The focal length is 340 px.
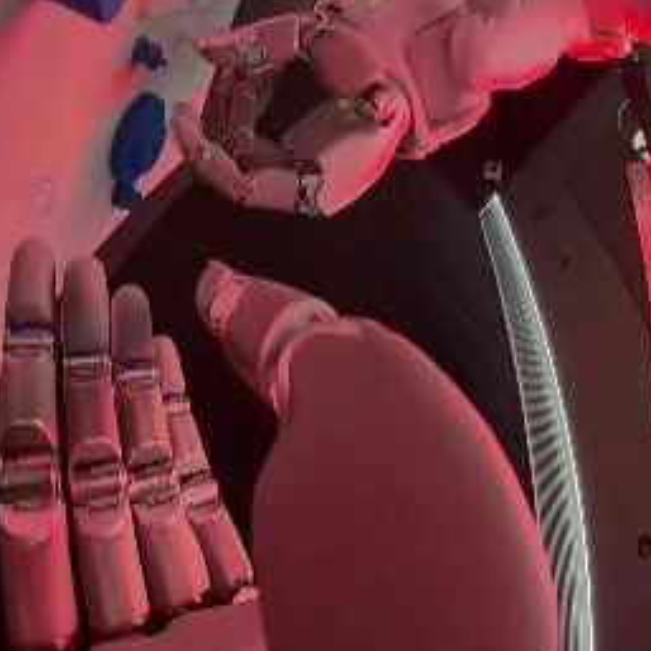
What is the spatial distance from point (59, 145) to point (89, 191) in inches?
2.55

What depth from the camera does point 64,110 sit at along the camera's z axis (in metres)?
0.140

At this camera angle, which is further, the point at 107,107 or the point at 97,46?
the point at 107,107

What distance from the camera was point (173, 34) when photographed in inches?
8.45

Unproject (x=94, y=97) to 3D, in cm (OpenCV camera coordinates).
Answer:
(-13.1, -11.7, 16.4)

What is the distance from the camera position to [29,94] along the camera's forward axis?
10.8 cm

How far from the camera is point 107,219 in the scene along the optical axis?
26.4 centimetres

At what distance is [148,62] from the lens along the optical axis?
0.612 feet

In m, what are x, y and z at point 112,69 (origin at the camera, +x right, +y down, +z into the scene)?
(-0.122, -0.133, 0.167)

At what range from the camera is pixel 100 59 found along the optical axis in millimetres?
150

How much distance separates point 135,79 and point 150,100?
0.026m

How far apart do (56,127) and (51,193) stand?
38 millimetres

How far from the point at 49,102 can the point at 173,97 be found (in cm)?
17.3

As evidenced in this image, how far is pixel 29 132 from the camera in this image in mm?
120

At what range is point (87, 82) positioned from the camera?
14.8 centimetres
